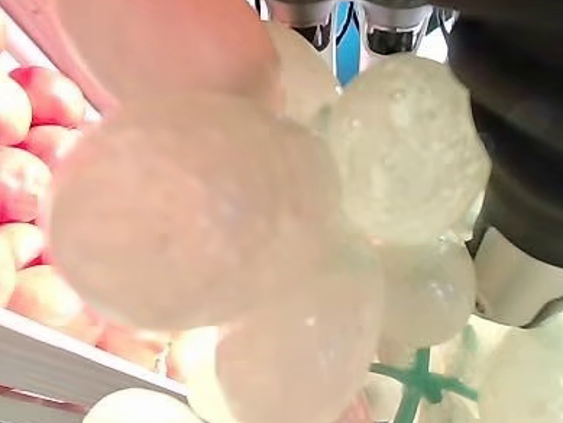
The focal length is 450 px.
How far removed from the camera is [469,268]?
77mm

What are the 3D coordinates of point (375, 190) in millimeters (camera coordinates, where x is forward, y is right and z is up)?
(68, 14, 3)

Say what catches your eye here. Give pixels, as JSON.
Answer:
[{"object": "grapes", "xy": [308, 284]}]

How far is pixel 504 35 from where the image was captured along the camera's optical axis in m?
0.052

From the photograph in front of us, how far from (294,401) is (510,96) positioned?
2.07 inches

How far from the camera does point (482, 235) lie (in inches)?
2.94

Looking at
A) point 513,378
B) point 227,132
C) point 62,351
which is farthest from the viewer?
point 62,351

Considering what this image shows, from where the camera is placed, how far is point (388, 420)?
86 mm

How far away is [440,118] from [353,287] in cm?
2.8

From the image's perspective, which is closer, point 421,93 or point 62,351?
point 421,93

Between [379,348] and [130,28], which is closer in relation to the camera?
[130,28]

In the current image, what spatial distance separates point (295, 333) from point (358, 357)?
1.1 cm

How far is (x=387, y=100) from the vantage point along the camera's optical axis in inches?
2.66

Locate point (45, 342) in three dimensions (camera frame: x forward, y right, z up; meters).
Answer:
(0.255, -0.121, -0.069)

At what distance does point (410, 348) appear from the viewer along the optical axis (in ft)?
0.272

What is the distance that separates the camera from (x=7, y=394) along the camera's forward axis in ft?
1.021

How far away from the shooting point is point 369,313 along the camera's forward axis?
0.068m

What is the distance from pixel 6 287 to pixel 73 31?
25.7 centimetres
